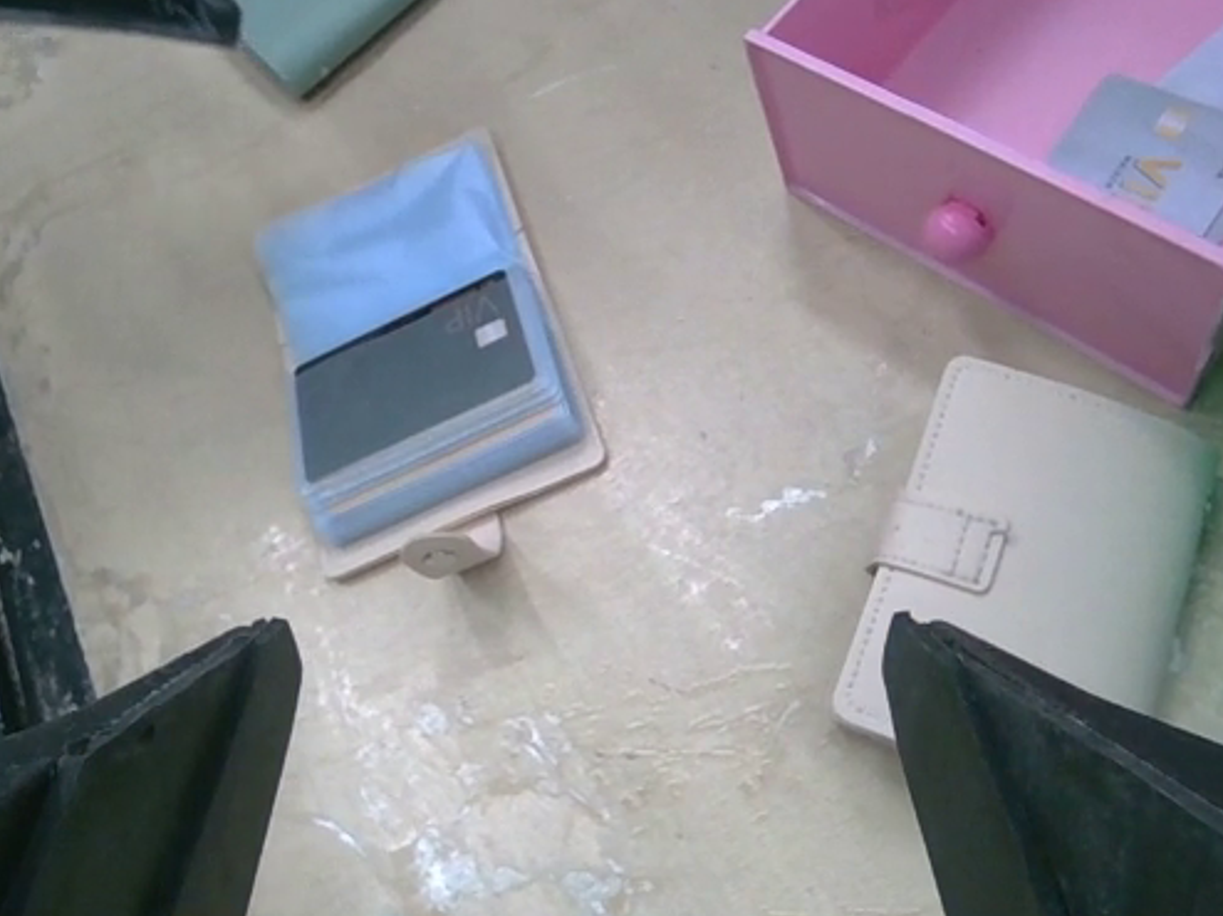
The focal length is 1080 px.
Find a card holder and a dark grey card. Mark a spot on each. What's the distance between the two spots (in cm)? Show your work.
Card holder: pixel (1048, 516), depth ≈ 27.4 cm
Dark grey card: pixel (444, 357), depth ≈ 36.7 cm
Gap across the image ≈ 17.4 cm
Depth gap = 36.7 - 27.4 = 9.3 cm
Total distance = √(gap across the image² + depth gap²) = √(17.4² + 9.3²) = 19.7 cm
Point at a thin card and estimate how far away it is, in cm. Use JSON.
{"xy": [1159, 147], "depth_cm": 33.8}
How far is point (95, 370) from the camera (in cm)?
44.7
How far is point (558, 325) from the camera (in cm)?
38.5
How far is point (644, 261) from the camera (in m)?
0.386
